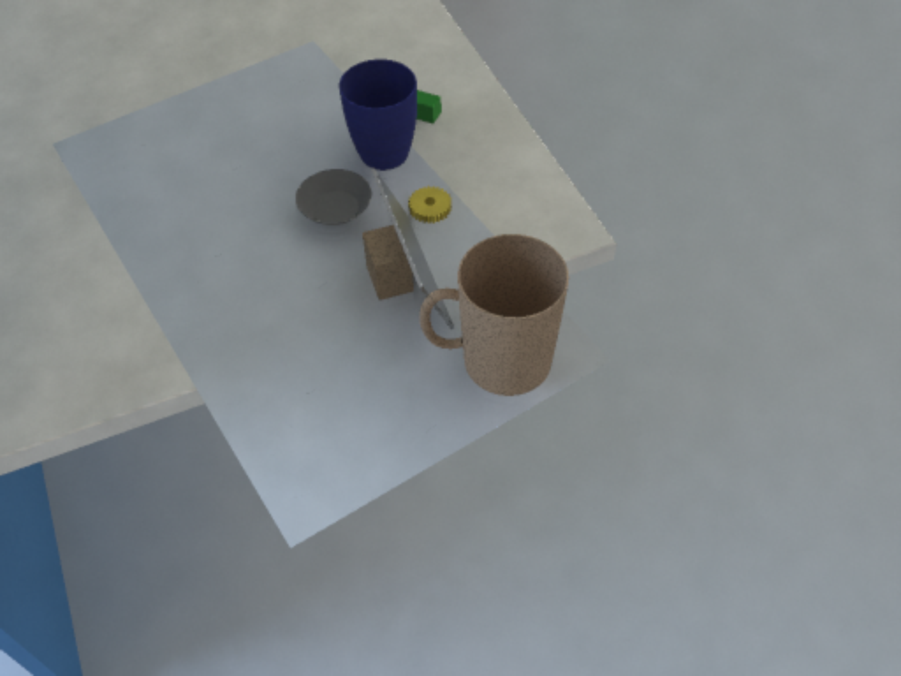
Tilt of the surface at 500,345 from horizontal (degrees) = 87
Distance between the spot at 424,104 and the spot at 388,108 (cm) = 12.7
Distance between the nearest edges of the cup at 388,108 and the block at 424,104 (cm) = 3.3
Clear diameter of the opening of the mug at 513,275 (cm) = 9.4
